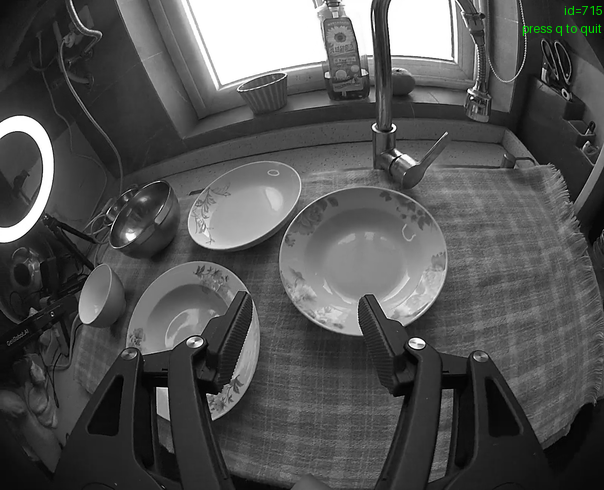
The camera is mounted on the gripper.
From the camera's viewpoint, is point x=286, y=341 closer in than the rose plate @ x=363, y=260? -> Yes.
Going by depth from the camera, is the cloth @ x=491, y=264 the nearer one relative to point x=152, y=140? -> Yes.
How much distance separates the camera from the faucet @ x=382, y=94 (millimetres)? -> 246 mm.
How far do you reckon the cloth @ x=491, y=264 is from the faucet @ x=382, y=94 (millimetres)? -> 254 mm.
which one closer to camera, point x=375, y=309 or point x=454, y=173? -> Point x=375, y=309.
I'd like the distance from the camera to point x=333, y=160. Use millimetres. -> 433 mm.
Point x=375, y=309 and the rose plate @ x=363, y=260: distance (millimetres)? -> 166 mm.
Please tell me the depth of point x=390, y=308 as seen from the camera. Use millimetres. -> 205 mm.
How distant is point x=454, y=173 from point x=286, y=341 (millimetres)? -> 348 mm.
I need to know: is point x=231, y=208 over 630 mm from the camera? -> No.
